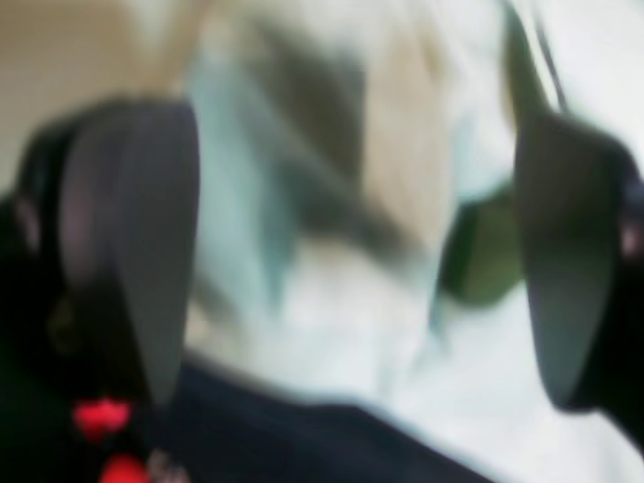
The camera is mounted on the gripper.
**Depth of point [478, 100] from the viewer?**
Approx. 17.5 centimeters

**Point [591, 70] is less than 40 centimeters from camera, true? Return a boolean.**
True

**Estimate the distance between the camera and point [217, 248].**
Approx. 20.1 centimeters

**is point [100, 85] closer than 10 centimeters to the camera
Return a boolean.**
False

**In this picture, how far from the camera is point [43, 105]?**
Approx. 19.8 centimeters

**Point [388, 172] is how far from the camera?**
Approx. 18.6 centimeters

**How far does the camera sit from point [368, 157]?**
Approx. 18.6 centimeters

